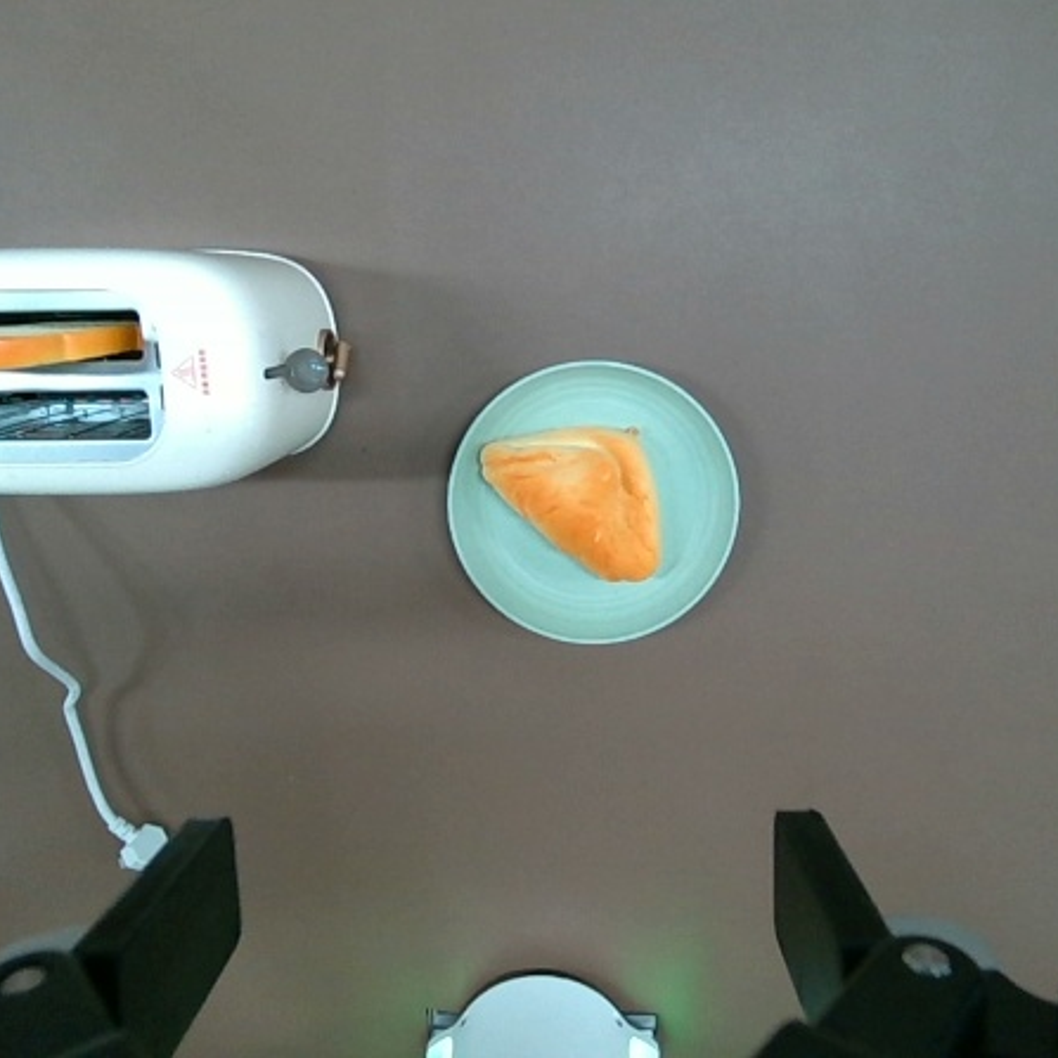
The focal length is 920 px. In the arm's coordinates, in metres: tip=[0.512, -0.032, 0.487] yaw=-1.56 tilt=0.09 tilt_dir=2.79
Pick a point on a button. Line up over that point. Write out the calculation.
Button: pixel (306, 370)
Where the gripper would land: (582, 419)
Offset right in the image ≈ -0.147 m
Offset up in the image ≈ 0.047 m
Image right, in the arm's axes = (cos(yaw), sin(yaw)) = (cos(-1.56), sin(-1.56)) = (0.011, -1.000)
Image up, in the arm's axes = (-sin(yaw), cos(yaw)) = (1.000, 0.011)
Move = offset right × image right + offset up × image up = -0.147 × (0.011, -1.000) + 0.047 × (1.000, 0.011) = (0.045, 0.148) m
Target = tip + move = (0.512, -0.032) + (0.045, 0.148) = (0.557, 0.116) m
Length of the move = √(0.045² + 0.148²) = 0.155 m
Lined up before moving (within 0.02 m)? 0.155 ≥ 0.02, so no
